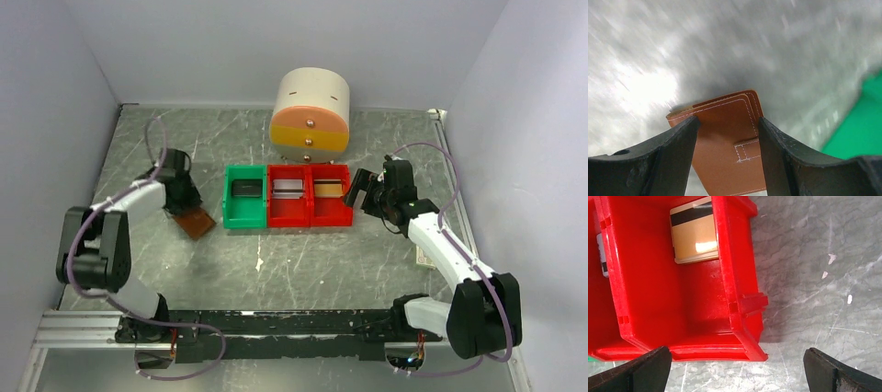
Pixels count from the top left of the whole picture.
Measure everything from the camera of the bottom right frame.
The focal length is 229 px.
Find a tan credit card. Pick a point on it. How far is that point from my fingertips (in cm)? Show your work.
Where the fingertips would meet: pixel (740, 349), depth ≈ 14.9 cm
Tan credit card: pixel (693, 229), depth ≈ 24.2 cm
Ahead = object depth - fingertip depth = 24.2 - 14.9 = 9.3 cm
Right of the fingertips ≈ -5.2 cm
Down from the fingertips ≈ -11.7 cm
Distance = sqrt(ahead^2 + right^2 + down^2) = sqrt(9.3^2 + (-5.2)^2 + (-11.7)^2) = 15.8 cm
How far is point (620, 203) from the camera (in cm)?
20.6
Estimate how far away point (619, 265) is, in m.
0.205
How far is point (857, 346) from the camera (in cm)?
21.1
